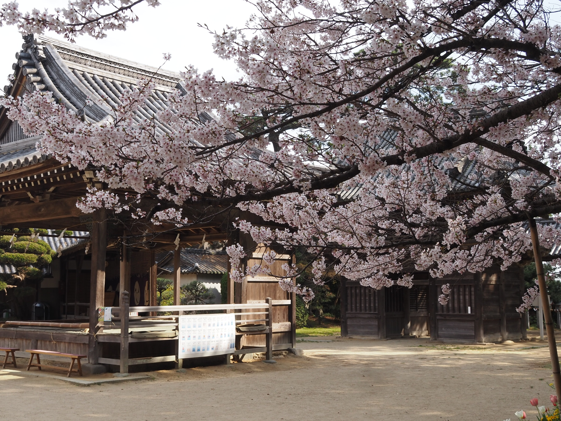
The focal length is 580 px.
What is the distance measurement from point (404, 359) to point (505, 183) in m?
8.02

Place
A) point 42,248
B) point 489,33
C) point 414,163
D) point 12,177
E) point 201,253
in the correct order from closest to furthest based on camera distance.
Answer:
point 489,33 → point 414,163 → point 12,177 → point 42,248 → point 201,253

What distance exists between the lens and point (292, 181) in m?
4.47

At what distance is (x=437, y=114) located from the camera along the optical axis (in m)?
4.94

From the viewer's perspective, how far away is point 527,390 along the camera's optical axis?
28.7 ft

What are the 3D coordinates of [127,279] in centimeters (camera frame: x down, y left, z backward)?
(165, 367, -1366)

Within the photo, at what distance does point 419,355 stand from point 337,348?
235 centimetres

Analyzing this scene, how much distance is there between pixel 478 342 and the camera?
16753mm

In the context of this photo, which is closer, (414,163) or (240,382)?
(414,163)

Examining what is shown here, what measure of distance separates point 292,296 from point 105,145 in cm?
939

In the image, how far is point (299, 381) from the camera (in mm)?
9671

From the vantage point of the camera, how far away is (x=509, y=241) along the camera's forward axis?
7.04 metres

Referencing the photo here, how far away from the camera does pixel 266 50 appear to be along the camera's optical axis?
13.5ft

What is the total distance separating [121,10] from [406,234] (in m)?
3.83

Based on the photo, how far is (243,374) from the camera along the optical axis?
1053 centimetres

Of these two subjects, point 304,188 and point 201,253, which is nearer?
point 304,188

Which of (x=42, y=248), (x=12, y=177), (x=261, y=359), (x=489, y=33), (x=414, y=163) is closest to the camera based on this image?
(x=489, y=33)

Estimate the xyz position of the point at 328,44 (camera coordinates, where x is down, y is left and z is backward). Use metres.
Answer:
(-1.24, -0.36, -4.37)

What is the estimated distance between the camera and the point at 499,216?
19.2 ft

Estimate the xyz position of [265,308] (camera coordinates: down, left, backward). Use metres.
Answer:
(2.04, 0.32, -12.06)

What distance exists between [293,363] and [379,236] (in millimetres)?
6385

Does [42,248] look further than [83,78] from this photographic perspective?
Yes

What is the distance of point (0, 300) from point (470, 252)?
53.9ft
